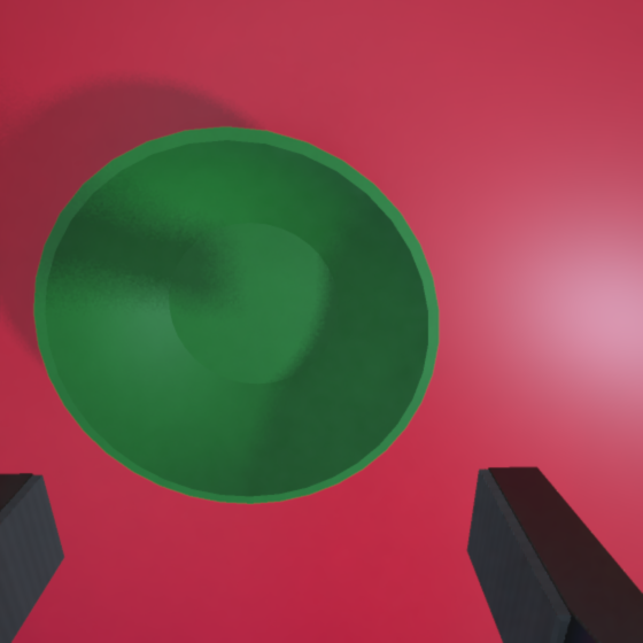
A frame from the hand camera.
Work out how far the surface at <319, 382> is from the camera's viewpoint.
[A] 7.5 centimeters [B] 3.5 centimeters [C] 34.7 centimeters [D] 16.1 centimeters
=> [D] 16.1 centimeters
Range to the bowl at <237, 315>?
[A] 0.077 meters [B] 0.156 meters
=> [B] 0.156 meters
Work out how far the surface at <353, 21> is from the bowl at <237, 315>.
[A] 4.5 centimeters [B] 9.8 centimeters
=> [B] 9.8 centimeters
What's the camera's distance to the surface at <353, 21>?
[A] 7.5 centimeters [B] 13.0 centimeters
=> [B] 13.0 centimeters
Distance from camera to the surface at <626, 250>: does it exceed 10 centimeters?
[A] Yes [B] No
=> [A] Yes
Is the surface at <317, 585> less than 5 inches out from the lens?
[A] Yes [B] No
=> [B] No
